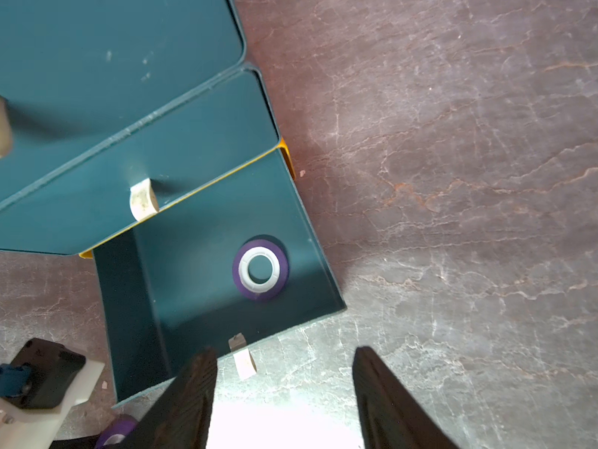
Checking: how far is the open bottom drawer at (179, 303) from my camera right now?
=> 249 millimetres.
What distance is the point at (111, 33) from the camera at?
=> 80 millimetres.
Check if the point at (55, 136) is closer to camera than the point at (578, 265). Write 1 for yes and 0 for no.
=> 1
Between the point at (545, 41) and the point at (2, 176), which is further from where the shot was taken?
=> The point at (545, 41).
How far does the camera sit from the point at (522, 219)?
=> 231 millimetres.
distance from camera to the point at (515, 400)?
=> 207 millimetres.
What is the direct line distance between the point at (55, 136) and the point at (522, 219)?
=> 325 millimetres.
